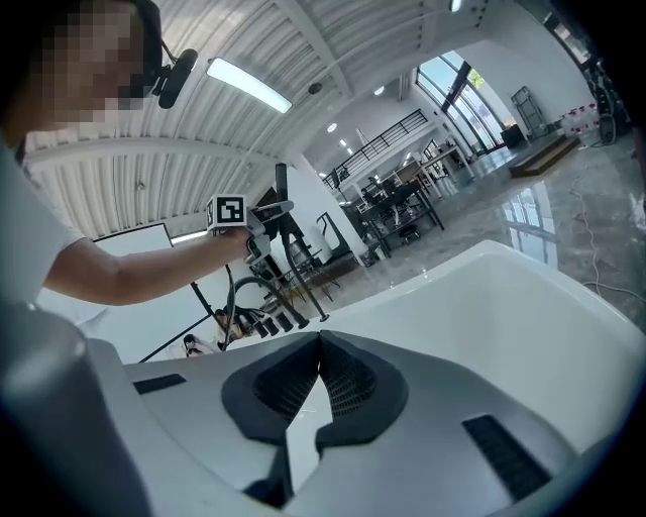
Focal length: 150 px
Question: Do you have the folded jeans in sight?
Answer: no

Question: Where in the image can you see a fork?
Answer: The camera can't see the fork from here.

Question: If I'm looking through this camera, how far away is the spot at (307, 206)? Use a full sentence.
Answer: From where the picture was taken, the spot at (307, 206) is about 381 centimetres away.

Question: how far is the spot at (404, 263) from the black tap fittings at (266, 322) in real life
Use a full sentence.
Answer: The black tap fittings at (266, 322) and the spot at (404, 263) are 188 centimetres apart.

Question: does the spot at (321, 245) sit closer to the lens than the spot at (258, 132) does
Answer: no

